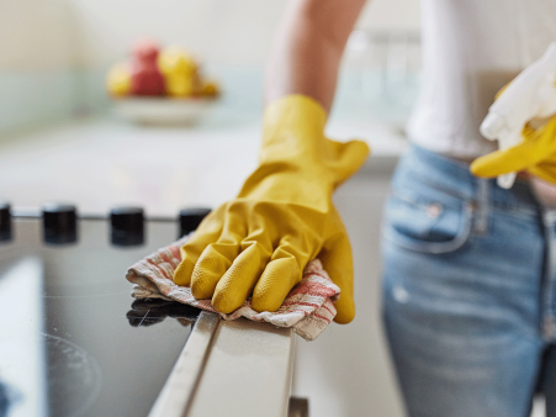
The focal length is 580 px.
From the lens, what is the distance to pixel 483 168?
573 mm

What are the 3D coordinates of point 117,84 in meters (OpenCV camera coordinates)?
(-0.46, -0.36, 1.67)

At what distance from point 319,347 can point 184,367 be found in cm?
79

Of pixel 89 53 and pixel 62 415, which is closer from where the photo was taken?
pixel 62 415

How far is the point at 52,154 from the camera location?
1.23 metres

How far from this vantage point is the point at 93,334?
379 mm

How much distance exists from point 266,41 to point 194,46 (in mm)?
234

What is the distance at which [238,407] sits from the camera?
0.29 m

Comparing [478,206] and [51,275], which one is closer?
[51,275]

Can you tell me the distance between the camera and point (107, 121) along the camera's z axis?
1.78 m

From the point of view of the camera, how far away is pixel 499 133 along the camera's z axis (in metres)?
0.57

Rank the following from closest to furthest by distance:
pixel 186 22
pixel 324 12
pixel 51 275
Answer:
pixel 51 275 < pixel 324 12 < pixel 186 22

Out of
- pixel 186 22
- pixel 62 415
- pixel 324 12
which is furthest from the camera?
pixel 186 22

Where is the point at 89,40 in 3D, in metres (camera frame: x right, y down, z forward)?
(-0.62, -0.55, 1.89)

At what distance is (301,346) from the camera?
1.00 m

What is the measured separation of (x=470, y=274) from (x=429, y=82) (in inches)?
10.7

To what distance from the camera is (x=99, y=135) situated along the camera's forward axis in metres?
1.52

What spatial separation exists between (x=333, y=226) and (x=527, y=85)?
0.73ft

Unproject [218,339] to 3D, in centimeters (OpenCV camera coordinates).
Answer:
(-4, 8, 37)

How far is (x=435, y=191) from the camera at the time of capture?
31.7 inches

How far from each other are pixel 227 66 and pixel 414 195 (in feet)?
3.83

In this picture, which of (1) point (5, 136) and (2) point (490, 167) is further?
(1) point (5, 136)

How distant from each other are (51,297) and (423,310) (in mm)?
533
